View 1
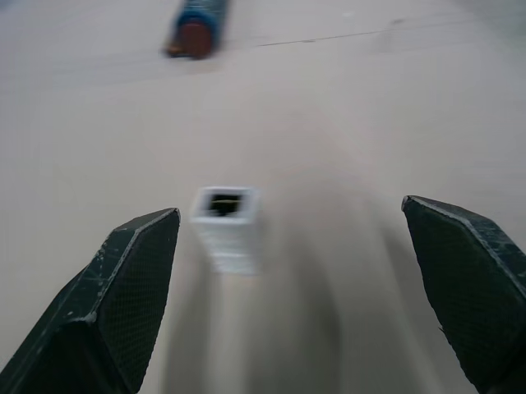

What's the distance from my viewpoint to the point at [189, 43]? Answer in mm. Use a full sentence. The camera's distance to the point at [189, 43] comes out to 251 millimeters.
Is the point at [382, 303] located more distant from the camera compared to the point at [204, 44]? No.
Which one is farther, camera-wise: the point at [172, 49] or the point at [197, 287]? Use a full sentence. Looking at the point at [172, 49] and the point at [197, 287], the one further back is the point at [172, 49].
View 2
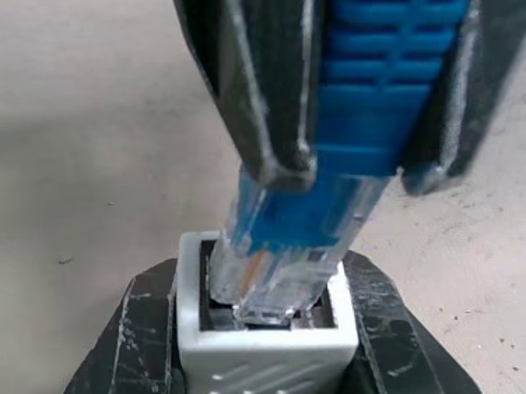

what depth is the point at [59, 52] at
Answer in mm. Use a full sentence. As far as I can tell, the point at [59, 52] is 153 millimeters from the camera.
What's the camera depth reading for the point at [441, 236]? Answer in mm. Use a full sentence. In camera coordinates, the point at [441, 236] has a depth of 120 millimeters.
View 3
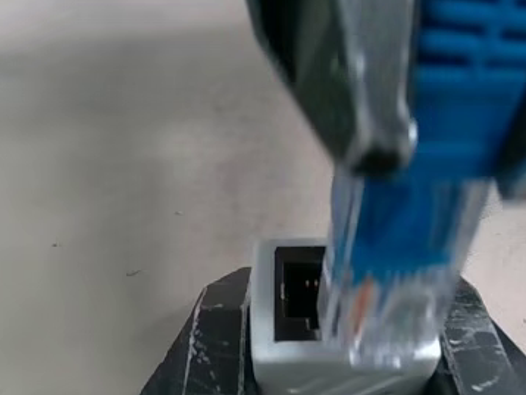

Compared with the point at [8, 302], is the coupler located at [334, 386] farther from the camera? No.
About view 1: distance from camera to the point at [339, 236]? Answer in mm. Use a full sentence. As far as I can tell, the point at [339, 236] is 126 millimeters from the camera.
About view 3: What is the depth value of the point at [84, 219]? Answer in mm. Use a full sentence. The picture puts the point at [84, 219] at a depth of 117 millimeters.
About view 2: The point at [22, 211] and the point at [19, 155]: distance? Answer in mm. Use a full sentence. A straight line from the point at [22, 211] to the point at [19, 155] would be 18 millimeters long.
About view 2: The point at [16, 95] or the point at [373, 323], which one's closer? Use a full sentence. In the comparison between the point at [373, 323] and the point at [16, 95], the closer to the camera is the point at [373, 323].
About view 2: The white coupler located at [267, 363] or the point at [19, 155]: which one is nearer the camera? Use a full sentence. Looking at the white coupler located at [267, 363] and the point at [19, 155], what sits nearer the lens is the white coupler located at [267, 363].
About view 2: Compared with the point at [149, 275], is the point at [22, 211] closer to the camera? No.
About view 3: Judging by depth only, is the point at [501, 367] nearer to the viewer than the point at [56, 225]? Yes.
